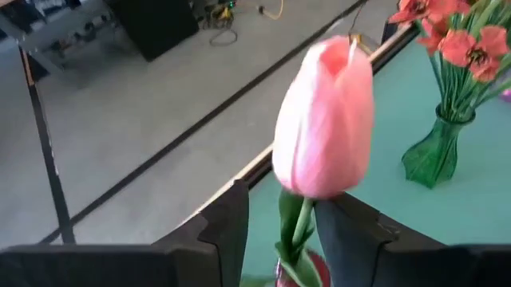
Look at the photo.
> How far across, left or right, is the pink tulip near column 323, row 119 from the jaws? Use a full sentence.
The left-right offset of the pink tulip near column 323, row 119 with respect to the end effector is 0.9 cm to the right.
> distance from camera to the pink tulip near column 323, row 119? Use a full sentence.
The camera sees the pink tulip near column 323, row 119 at a depth of 7.5 cm.
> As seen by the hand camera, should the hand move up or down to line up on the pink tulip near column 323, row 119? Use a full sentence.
Per the wrist feed, pointing the jaws at the pink tulip near column 323, row 119 needs a move up.
